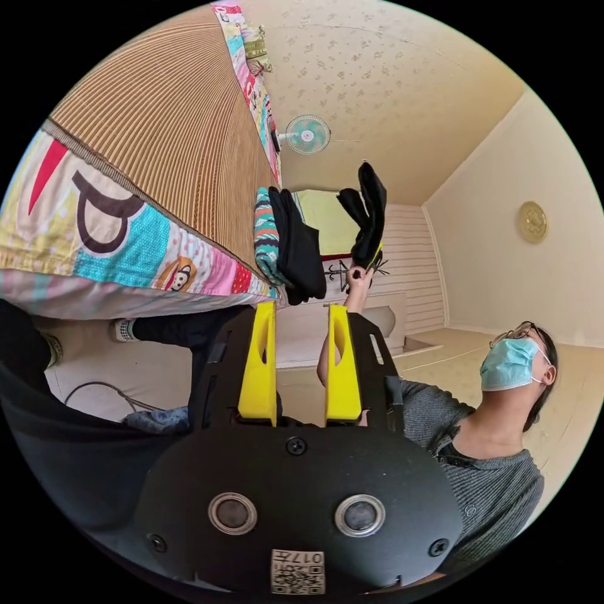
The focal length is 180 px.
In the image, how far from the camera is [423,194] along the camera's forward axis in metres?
2.04

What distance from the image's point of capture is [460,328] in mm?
2030

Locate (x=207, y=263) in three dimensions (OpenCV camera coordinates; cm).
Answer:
(-15.5, -7.0, 25.2)

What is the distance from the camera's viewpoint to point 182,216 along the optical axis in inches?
7.27

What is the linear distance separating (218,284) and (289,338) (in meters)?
1.91

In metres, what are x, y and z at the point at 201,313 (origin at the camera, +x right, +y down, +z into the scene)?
(-0.288, 0.014, 0.444)

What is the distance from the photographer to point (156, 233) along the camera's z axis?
14.2 cm

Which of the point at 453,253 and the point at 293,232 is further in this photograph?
the point at 453,253

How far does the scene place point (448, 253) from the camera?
6.913 feet

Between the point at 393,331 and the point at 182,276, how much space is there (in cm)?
242.3

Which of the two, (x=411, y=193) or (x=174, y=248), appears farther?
(x=411, y=193)

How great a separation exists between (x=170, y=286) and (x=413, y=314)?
275.3 cm

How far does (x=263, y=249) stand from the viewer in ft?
1.64

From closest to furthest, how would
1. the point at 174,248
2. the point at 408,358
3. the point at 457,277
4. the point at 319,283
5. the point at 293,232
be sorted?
1. the point at 174,248
2. the point at 293,232
3. the point at 319,283
4. the point at 408,358
5. the point at 457,277

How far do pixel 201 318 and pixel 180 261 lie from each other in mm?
294

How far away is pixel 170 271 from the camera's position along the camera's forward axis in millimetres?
183

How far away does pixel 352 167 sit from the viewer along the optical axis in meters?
1.59

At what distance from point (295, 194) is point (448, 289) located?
8.569 feet

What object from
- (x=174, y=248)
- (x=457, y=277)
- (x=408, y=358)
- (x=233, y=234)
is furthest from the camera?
(x=457, y=277)

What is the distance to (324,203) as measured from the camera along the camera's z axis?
195.6cm

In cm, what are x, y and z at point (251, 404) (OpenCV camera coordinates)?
(-2.1, 3.8, 6.3)

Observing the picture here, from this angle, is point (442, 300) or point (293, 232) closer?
point (293, 232)

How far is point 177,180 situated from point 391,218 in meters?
2.90
